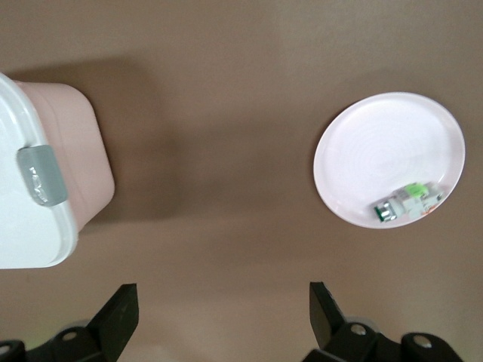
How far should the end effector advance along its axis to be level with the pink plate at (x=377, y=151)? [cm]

23.3 centimeters.

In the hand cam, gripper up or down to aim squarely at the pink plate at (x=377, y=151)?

Up.

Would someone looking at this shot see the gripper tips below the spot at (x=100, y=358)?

No.

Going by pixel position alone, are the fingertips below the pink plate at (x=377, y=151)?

Yes.

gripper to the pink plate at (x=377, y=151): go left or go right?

Right.

